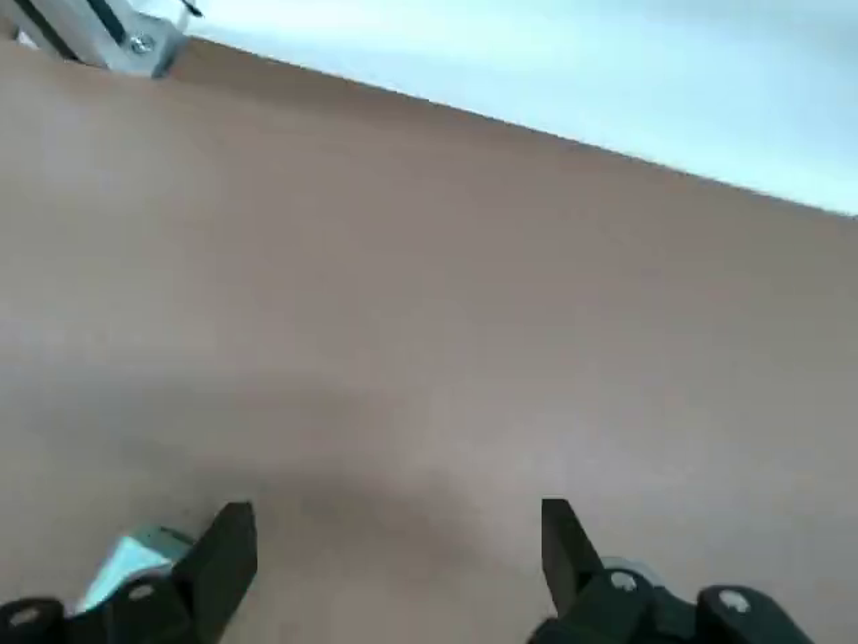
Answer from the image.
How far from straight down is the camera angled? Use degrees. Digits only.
13
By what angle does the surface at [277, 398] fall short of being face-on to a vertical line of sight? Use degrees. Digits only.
0
